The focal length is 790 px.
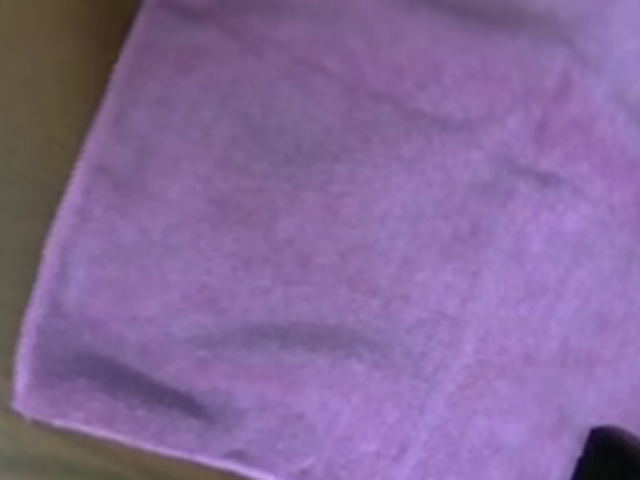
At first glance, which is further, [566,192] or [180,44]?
[566,192]

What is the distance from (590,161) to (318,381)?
0.14m

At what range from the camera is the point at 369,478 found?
0.33m

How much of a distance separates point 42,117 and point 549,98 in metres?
0.20

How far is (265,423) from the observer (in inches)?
11.81

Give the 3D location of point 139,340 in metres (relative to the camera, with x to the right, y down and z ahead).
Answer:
(-0.064, 0.035, 0.272)

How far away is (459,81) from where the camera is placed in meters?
0.30

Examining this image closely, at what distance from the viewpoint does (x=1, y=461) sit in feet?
0.85

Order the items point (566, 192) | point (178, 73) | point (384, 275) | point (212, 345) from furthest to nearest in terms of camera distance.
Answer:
point (566, 192) → point (384, 275) → point (212, 345) → point (178, 73)

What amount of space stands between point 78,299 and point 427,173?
0.453ft

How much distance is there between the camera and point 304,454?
0.31 m

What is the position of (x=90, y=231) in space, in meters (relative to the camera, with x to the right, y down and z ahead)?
(-0.077, -0.003, 0.257)

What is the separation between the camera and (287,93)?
27.7cm

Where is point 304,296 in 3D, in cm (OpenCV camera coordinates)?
(-0.7, 2.1, 29.6)

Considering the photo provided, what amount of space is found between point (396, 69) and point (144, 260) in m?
0.12

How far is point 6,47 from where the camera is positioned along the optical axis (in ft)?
0.77

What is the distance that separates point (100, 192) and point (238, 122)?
5.4 cm

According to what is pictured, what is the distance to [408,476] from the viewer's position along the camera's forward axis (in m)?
0.33

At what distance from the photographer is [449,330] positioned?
0.33 m

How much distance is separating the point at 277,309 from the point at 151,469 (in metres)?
0.07

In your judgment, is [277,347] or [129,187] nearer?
[129,187]

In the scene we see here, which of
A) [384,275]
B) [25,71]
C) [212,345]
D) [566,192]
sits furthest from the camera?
[566,192]
